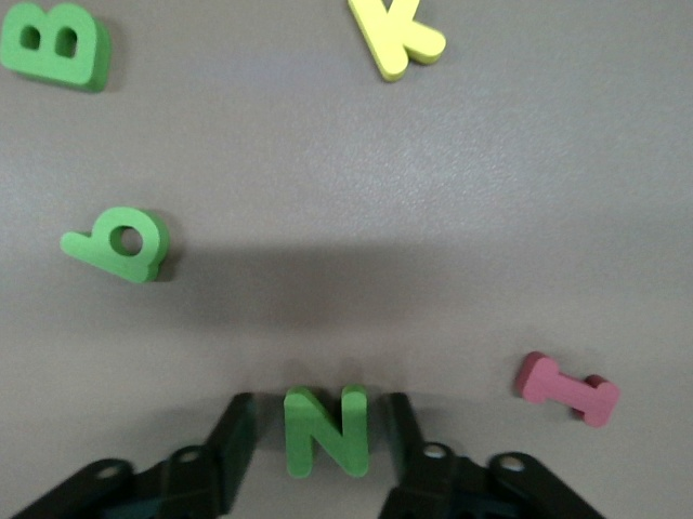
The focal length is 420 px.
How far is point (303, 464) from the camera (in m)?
0.15
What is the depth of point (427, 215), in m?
0.15
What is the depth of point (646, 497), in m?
0.15
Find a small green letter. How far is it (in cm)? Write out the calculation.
Pixel: (306, 418)
Edges: (286, 433), (366, 430)
Apparent span = √((366 − 286)² + (433 − 430)²) = 80 px
Physical span ≈ 2.8 cm
Depth = focal length × physical span ÷ apparent span = 420 × 2.8 ÷ 80 = 14.7 cm
